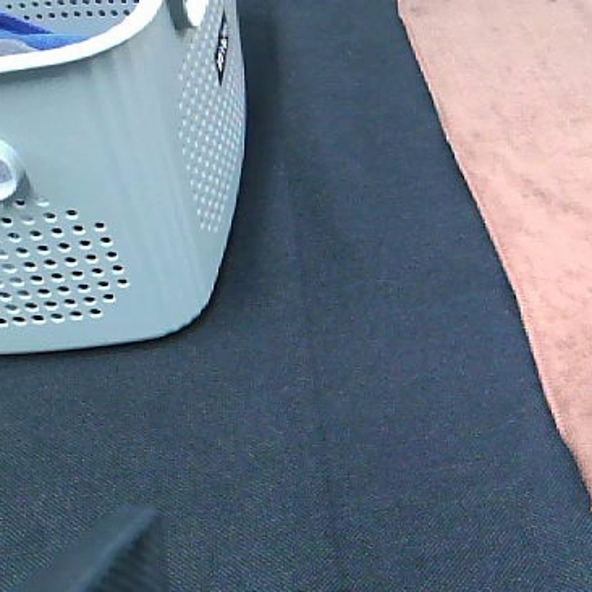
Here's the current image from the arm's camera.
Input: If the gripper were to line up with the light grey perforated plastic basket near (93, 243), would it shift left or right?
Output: left
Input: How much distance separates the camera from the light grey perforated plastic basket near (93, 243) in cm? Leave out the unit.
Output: 39.3
